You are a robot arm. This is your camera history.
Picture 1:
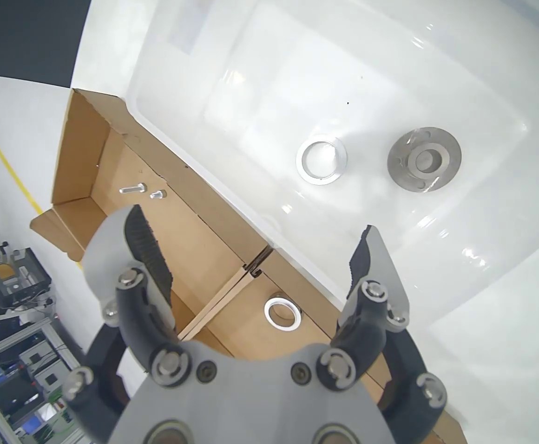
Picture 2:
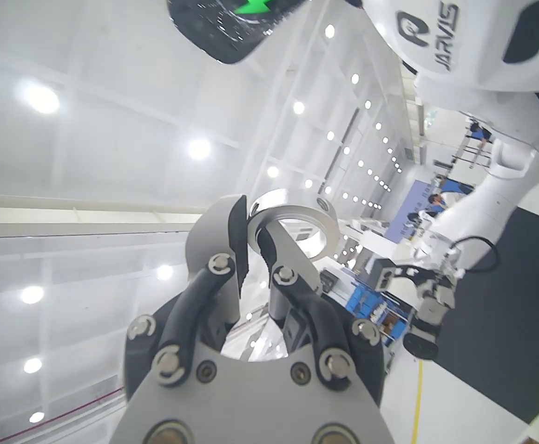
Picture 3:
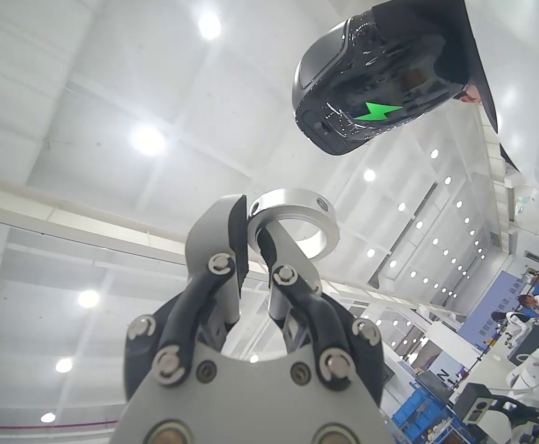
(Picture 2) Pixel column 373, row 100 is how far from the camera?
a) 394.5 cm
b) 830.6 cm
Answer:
b
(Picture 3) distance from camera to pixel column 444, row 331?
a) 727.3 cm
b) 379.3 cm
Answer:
a
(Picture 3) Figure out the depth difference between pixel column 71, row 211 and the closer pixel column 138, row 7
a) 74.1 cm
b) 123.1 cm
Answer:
a
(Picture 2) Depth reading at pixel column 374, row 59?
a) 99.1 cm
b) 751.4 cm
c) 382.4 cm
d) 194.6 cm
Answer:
b
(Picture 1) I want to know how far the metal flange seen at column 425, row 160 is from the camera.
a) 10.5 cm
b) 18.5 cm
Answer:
b
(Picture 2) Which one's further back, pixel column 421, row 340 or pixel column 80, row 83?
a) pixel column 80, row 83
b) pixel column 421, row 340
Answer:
a
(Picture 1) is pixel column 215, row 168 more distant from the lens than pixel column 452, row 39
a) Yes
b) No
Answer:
a
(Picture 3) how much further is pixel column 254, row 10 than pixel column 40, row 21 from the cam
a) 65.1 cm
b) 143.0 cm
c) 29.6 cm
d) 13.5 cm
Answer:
b
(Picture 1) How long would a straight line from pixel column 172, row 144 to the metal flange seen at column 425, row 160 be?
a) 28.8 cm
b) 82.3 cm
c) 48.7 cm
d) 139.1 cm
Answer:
a
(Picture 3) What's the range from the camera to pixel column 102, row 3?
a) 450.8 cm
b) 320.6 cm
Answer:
b
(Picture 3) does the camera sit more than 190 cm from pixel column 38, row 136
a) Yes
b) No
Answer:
a
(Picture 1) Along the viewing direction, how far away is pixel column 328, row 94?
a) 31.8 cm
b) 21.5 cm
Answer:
b
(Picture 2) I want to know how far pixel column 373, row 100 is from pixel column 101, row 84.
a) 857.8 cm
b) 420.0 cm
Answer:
a
